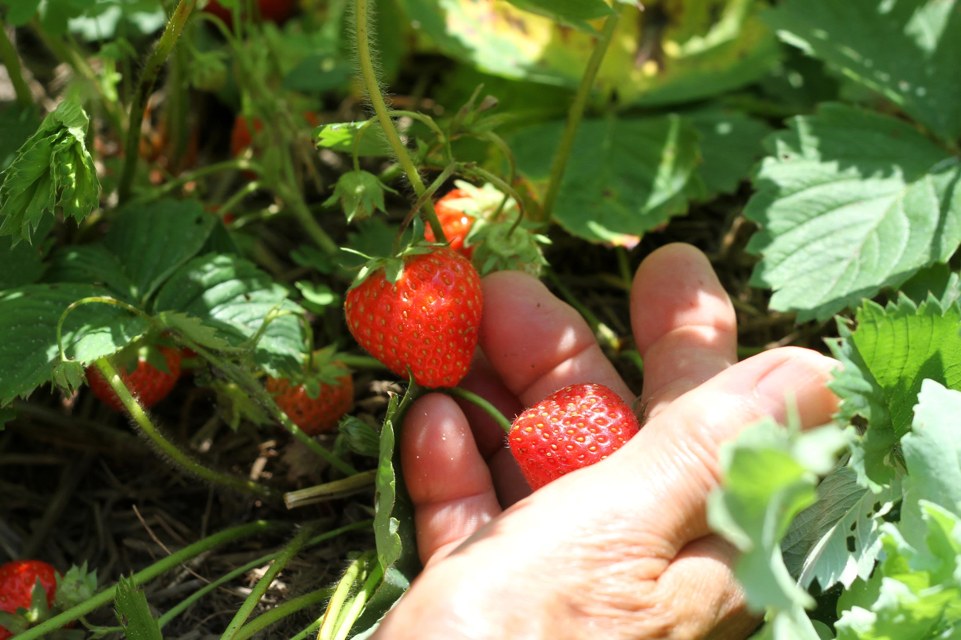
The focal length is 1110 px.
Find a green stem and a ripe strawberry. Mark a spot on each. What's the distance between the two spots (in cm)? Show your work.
Green stem: pixel (576, 116), depth ≈ 26.7 cm
Ripe strawberry: pixel (420, 317), depth ≈ 22.5 cm
Difference across the image ≈ 6.0 cm
Depth difference = 26.7 − 22.5 = 4.2 cm
Distance = √(difference across the image² + depth difference²) = √(6.0² + 4.2²) = 7.3 cm
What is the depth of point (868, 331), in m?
0.207
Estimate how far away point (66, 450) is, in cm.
28.2
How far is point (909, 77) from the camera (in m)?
0.302
